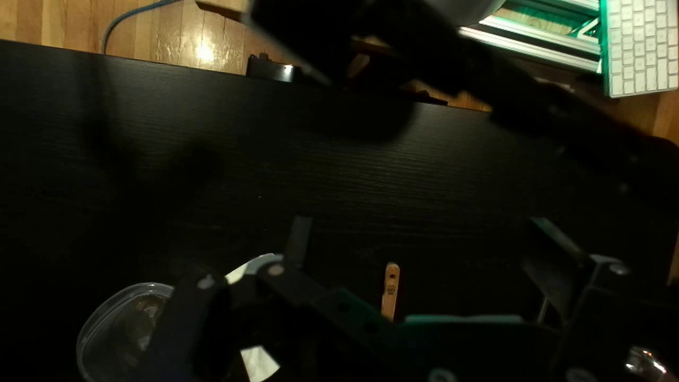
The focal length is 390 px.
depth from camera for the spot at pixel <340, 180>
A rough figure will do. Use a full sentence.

Relative to the camera, the spot at pixel <340, 180> sits at a depth of 595 mm.

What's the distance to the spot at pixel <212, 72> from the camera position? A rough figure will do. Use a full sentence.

As far as I can tell, the spot at pixel <212, 72> is 551 mm from the camera.

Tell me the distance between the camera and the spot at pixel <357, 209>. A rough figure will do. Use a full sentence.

The camera is separated from the spot at pixel <357, 209> by 604 mm.

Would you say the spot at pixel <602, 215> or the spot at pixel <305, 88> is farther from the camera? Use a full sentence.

Depth comparison of the spot at pixel <602, 215> and the spot at pixel <305, 88>: the farther is the spot at pixel <602, 215>.

